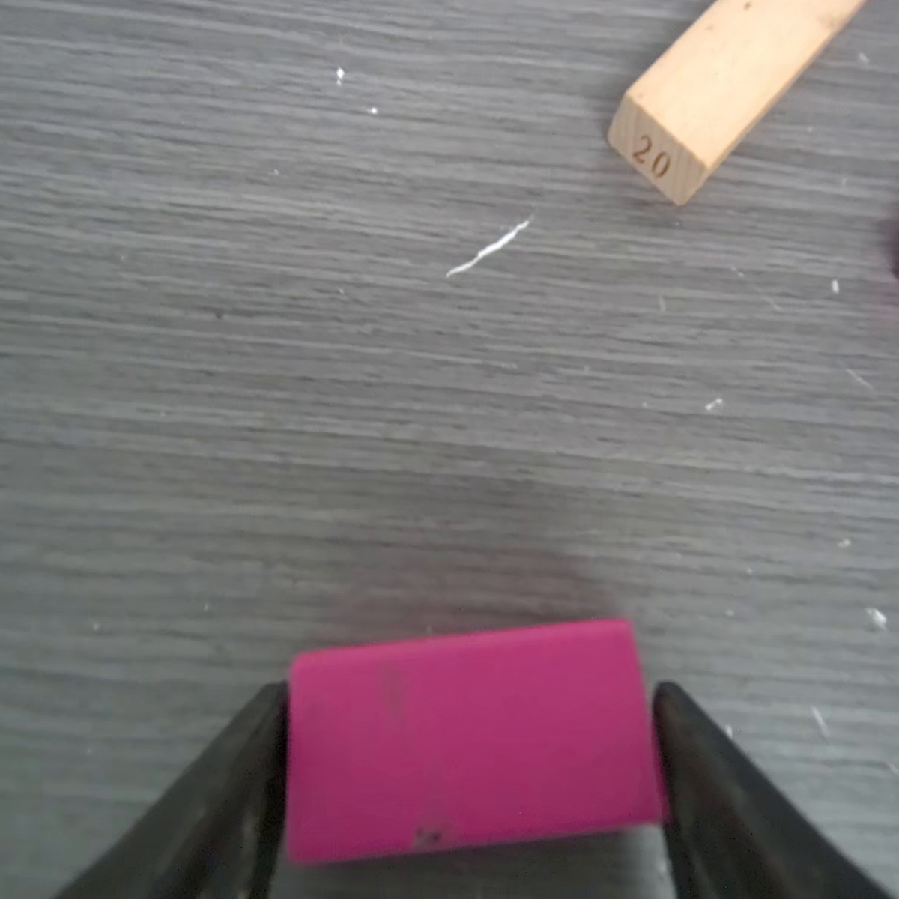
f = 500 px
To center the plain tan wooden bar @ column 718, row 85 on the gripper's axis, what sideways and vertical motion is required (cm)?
Move the gripper 5 cm right and 10 cm up.

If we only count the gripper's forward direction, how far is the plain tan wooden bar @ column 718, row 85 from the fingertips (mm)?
Approx. 64 mm.

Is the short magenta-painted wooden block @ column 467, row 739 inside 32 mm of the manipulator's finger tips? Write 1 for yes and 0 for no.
1

